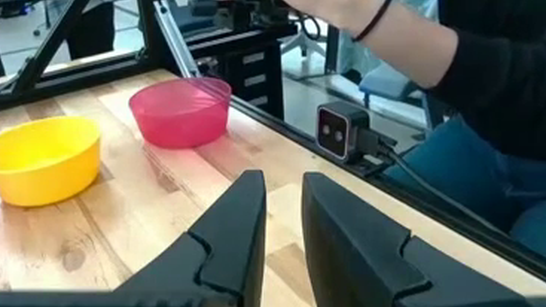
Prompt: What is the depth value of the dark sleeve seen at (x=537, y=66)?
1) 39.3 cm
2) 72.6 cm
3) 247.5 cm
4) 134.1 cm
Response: 1) 39.3 cm

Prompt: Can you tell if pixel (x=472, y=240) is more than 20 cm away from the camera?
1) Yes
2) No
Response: 1) Yes

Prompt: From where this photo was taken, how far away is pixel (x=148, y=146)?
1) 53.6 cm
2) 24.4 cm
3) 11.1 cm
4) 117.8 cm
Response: 1) 53.6 cm

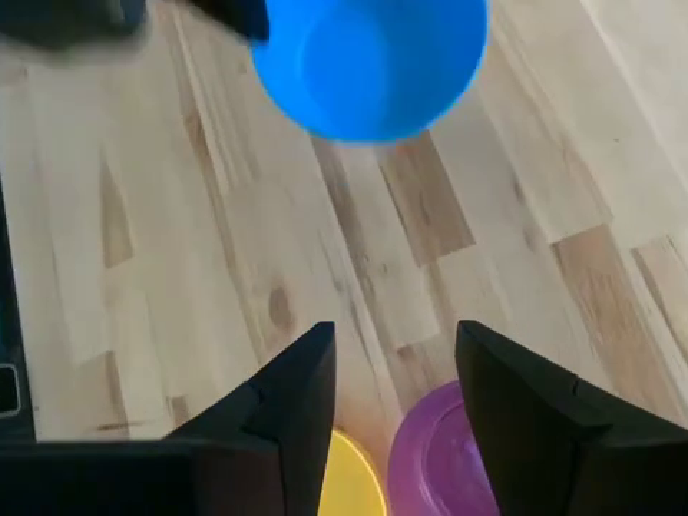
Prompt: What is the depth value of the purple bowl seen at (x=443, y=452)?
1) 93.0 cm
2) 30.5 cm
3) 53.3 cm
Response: 2) 30.5 cm

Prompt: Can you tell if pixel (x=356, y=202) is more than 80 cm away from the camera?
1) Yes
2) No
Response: 2) No

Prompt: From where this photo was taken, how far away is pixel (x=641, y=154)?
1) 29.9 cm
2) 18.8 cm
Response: 1) 29.9 cm

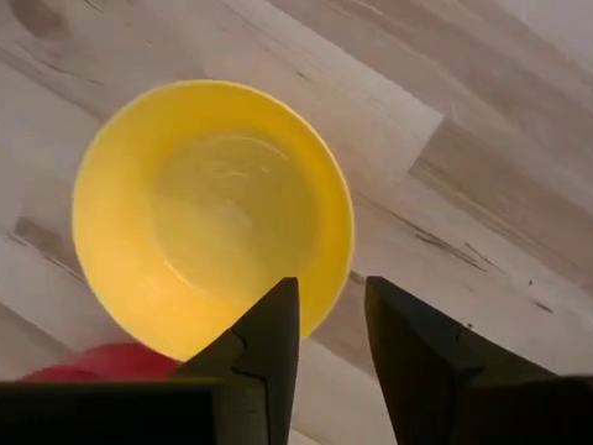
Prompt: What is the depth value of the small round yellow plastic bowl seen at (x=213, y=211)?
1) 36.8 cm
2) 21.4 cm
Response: 2) 21.4 cm

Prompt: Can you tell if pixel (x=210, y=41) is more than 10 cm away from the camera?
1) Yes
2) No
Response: 1) Yes

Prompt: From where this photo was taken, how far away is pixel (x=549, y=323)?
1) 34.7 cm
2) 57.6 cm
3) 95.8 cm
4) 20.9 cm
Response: 4) 20.9 cm

